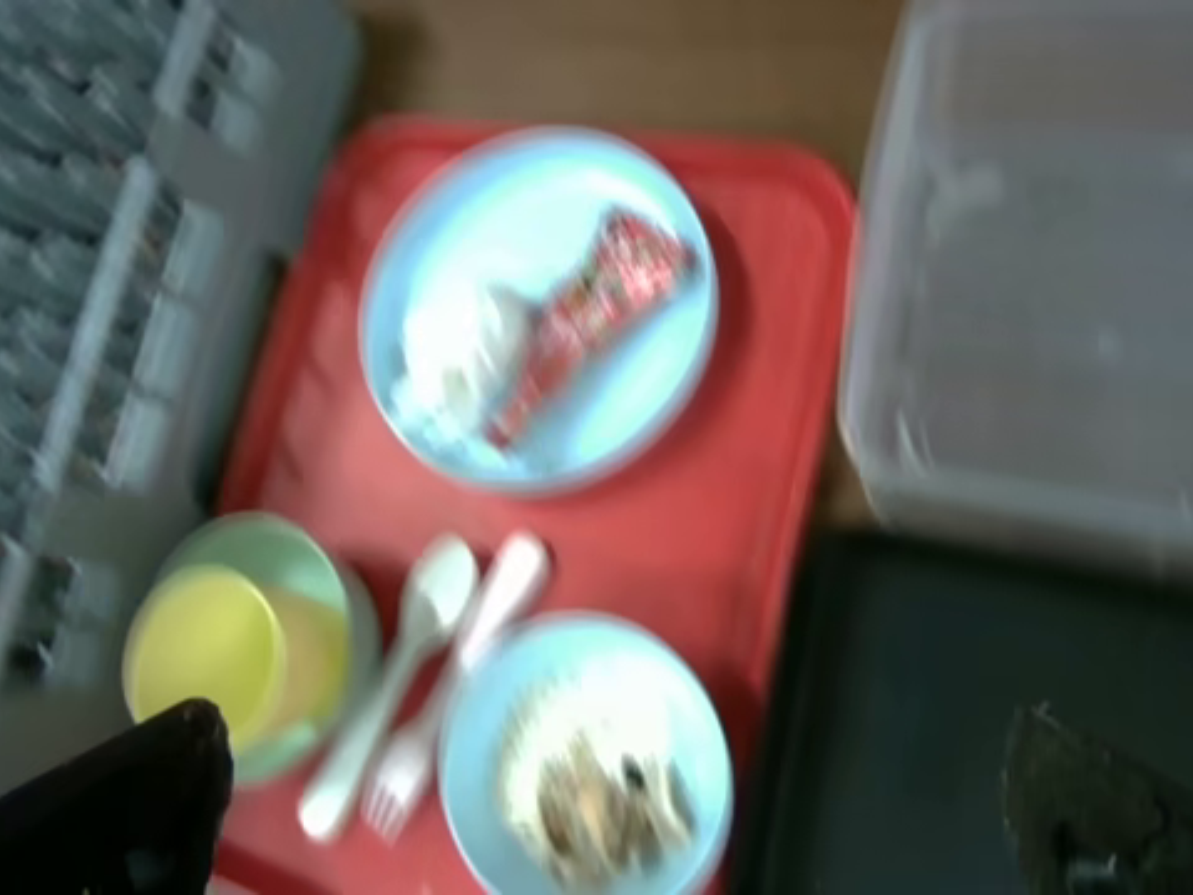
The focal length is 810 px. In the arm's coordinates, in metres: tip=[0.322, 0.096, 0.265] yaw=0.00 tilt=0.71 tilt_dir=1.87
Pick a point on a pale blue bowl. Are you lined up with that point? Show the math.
Pale blue bowl: at (575, 637)
Going straight down, the gripper lands at: (767, 673)
Offset right in the image: about -0.076 m
Offset up in the image: about 0.014 m
Image right, in the arm's axes = (cos(yaw), sin(yaw)) = (cos(0.00), sin(0.00)) = (1.000, 0.000)
Image up, in the arm's axes = (-sin(yaw), cos(yaw)) = (0.000, 1.000)
Move = offset right * image right + offset up * image up = -0.076 * (1.000, 0.000) + 0.014 * (0.000, 1.000) = (-0.076, 0.014) m
Target = tip + move = (0.322, 0.096) + (-0.076, 0.014) = (0.246, 0.110) m
Length of the move = sqrt((-0.076)^2 + 0.014^2) = 0.077 m
Lined up (within 0.02 m)? 0.077 >= 0.02, so no
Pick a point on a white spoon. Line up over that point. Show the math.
White spoon: at (441, 582)
Going straight down, the gripper lands at: (767, 673)
Offset right in the image: about -0.155 m
Offset up in the image: about 0.040 m
Image right, in the arm's axes = (cos(yaw), sin(yaw)) = (cos(0.00), sin(0.00)) = (1.000, 0.000)
Image up, in the arm's axes = (-sin(yaw), cos(yaw)) = (0.000, 1.000)
Move = offset right * image right + offset up * image up = -0.155 * (1.000, 0.000) + 0.040 * (0.000, 1.000) = (-0.155, 0.040) m
Target = tip + move = (0.322, 0.096) + (-0.155, 0.040) = (0.167, 0.136) m
Length of the move = sqrt((-0.155)^2 + 0.040^2) = 0.160 m
Lined up already (within 0.02 m)? 0.160 >= 0.02, so no
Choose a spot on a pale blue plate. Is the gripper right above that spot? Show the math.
Pale blue plate: at (498, 224)
Going straight down, the gripper lands at: (767, 673)
Offset right in the image: about -0.132 m
Offset up in the image: about 0.229 m
Image right, in the arm's axes = (cos(yaw), sin(yaw)) = (cos(0.00), sin(0.00)) = (1.000, 0.000)
Image up, in the arm's axes = (-sin(yaw), cos(yaw)) = (0.000, 1.000)
Move = offset right * image right + offset up * image up = -0.132 * (1.000, 0.000) + 0.229 * (0.000, 1.000) = (-0.132, 0.229) m
Target = tip + move = (0.322, 0.096) + (-0.132, 0.229) = (0.190, 0.325) m
Length of the move = sqrt((-0.132)^2 + 0.229^2) = 0.264 m
Lined up (within 0.02 m)? 0.264 >= 0.02, so no
